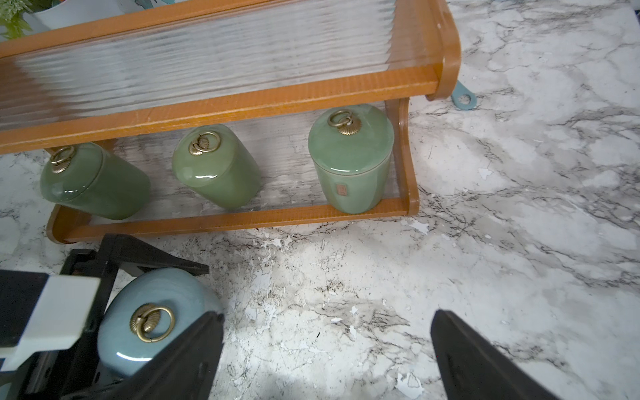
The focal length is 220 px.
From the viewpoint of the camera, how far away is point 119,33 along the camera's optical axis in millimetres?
227

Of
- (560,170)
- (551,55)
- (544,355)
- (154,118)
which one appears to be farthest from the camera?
(551,55)

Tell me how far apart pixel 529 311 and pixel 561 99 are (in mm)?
267

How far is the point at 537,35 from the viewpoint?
0.341 metres

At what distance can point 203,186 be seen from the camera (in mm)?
231

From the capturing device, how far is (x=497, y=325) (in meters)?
0.227

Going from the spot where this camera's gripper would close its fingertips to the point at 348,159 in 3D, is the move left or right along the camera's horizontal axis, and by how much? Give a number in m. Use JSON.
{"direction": "right", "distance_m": 0.022}

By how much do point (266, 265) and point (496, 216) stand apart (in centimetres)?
28.0

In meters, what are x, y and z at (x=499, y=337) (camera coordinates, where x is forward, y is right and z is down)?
(0.224, 0.178, 0.130)

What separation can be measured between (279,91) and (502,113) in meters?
0.314

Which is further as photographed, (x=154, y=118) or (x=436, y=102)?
(x=436, y=102)

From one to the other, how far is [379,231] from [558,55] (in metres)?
0.361

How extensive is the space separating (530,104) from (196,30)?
1.364 feet

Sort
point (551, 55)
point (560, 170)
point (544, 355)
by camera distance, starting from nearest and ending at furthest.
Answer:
point (544, 355), point (560, 170), point (551, 55)

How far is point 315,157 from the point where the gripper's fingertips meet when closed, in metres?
0.136

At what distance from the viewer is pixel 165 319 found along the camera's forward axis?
18.8cm

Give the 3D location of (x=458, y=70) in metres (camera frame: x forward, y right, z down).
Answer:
(0.140, 0.085, -0.075)

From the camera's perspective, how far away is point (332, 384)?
0.230m

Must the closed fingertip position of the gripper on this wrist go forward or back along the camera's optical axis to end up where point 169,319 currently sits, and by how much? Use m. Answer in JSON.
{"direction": "forward", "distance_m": 0.093}

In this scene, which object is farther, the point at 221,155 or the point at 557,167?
the point at 557,167

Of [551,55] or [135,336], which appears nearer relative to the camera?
[135,336]

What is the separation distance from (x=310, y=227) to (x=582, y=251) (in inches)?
11.73

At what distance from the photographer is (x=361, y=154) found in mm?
190

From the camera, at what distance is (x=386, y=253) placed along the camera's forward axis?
26.6 centimetres

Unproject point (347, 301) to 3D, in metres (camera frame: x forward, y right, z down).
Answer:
(0.254, 0.029, 0.109)

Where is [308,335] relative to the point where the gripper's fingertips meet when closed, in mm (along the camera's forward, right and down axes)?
(153, -15, 91)

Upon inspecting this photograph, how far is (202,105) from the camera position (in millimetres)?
171
